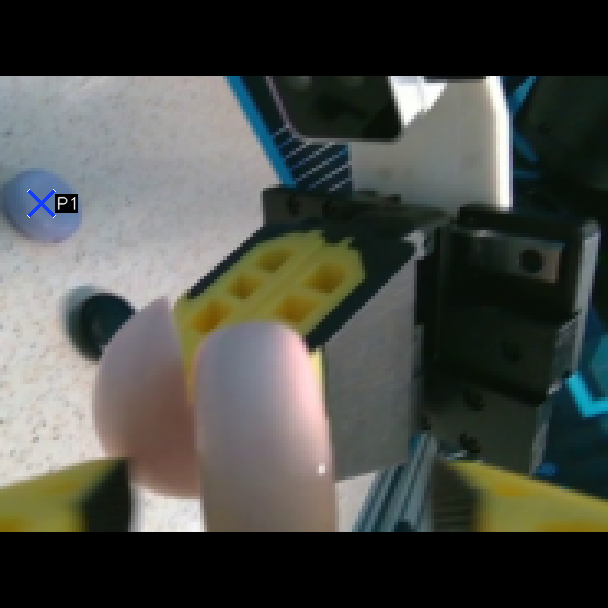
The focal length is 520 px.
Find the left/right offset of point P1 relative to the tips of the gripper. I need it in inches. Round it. 6 in to the left
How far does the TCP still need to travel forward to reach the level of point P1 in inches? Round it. 10 in
